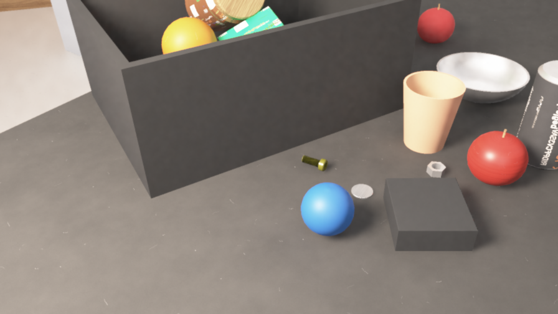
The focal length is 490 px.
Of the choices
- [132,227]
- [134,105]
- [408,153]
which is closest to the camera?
[134,105]

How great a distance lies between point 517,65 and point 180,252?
59.3 centimetres

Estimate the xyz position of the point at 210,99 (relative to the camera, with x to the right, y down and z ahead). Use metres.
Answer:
(-0.078, -0.065, 0.562)

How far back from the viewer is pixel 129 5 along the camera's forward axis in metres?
0.747

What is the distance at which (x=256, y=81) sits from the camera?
58.1 cm

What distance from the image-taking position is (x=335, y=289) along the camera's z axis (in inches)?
18.71

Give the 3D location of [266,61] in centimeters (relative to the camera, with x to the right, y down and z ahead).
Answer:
(-1.4, -11.2, 57.4)

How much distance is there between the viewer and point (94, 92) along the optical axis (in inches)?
30.13

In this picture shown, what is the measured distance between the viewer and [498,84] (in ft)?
2.578

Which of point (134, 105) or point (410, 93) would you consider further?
point (410, 93)

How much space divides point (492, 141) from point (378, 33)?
0.199 metres

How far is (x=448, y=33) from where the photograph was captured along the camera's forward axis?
2.963ft

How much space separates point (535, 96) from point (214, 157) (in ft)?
1.286

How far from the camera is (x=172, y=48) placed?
64.7 centimetres

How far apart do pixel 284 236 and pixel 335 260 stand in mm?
63

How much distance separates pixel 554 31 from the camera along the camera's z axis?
970mm

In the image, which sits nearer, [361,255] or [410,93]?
[361,255]
